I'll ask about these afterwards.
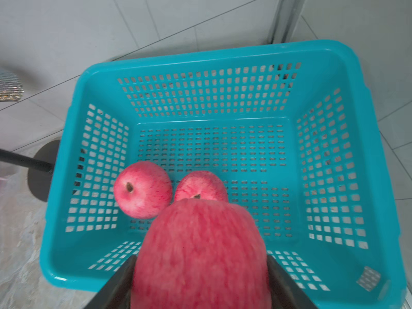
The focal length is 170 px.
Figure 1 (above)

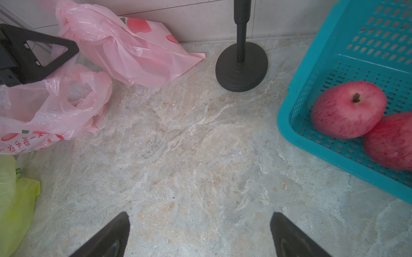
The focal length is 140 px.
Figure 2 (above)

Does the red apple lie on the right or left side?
right
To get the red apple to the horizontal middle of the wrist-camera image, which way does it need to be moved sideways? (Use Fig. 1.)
right
